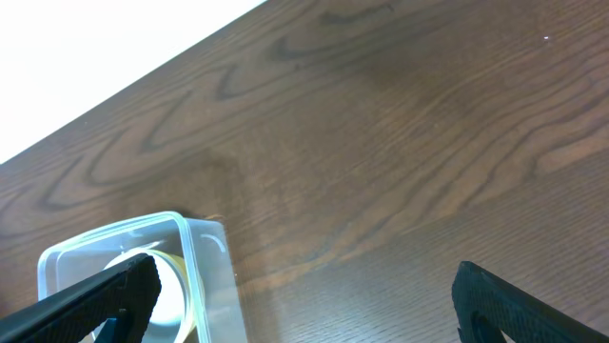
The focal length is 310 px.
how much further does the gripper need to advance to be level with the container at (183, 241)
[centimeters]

16.1 cm

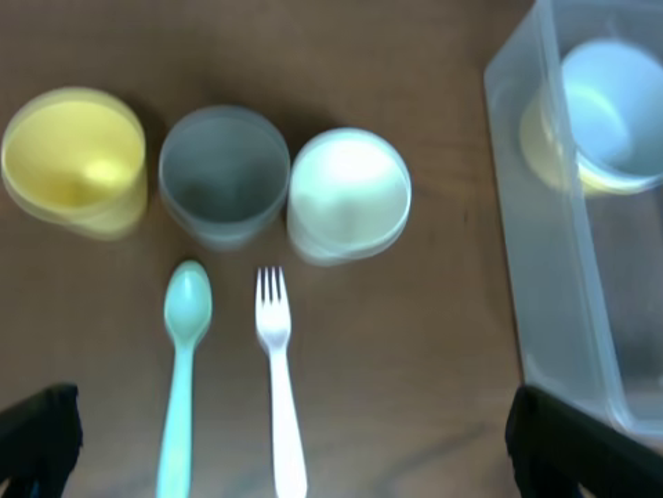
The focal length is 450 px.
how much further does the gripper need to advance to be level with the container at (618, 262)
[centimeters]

27.7 cm

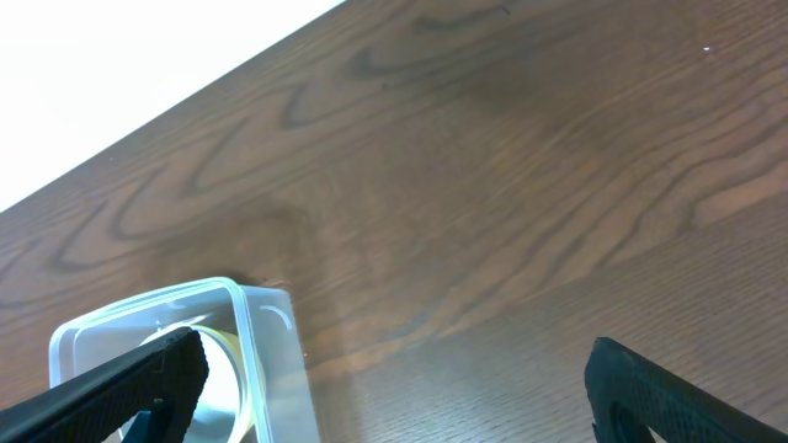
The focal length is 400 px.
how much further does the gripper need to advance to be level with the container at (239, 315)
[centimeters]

15.9 cm

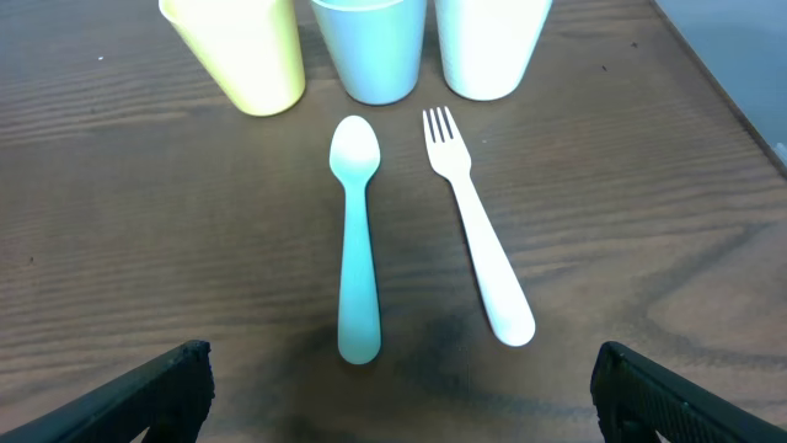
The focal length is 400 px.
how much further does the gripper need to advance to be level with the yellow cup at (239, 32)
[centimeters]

18.1 cm

